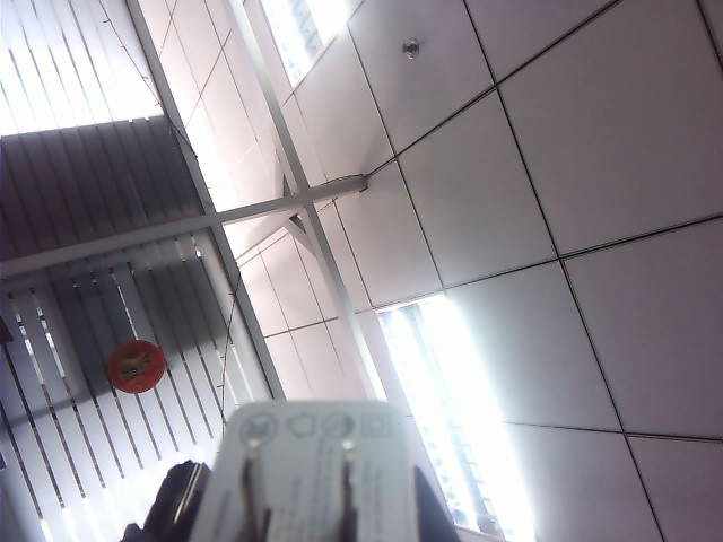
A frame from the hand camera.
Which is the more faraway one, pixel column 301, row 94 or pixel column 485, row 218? pixel column 301, row 94
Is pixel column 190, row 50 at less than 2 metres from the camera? no
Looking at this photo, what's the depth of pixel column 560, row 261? approximately 1.64 metres
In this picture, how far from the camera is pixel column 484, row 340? approximately 2.06 metres
